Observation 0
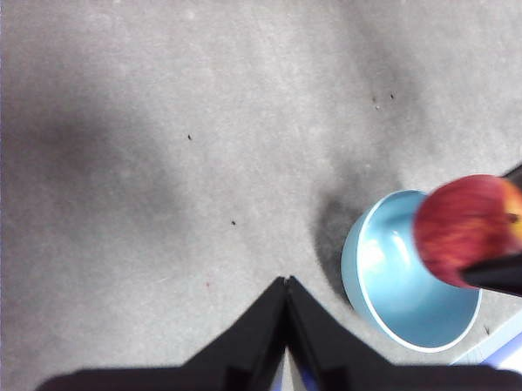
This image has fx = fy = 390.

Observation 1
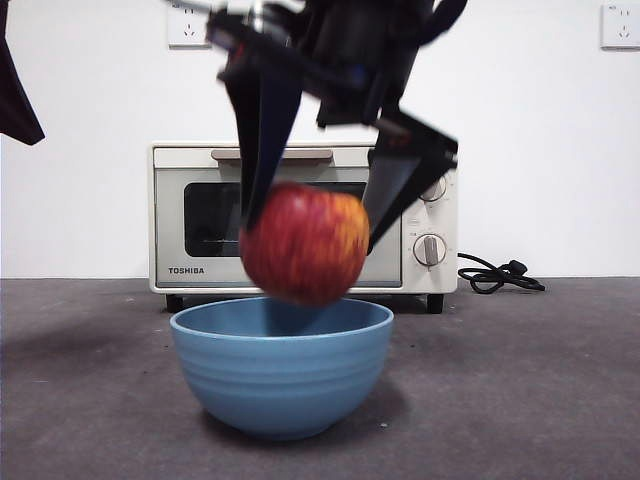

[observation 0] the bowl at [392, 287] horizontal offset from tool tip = 9.2 cm to the right.
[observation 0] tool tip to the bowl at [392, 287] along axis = 19.3 cm.
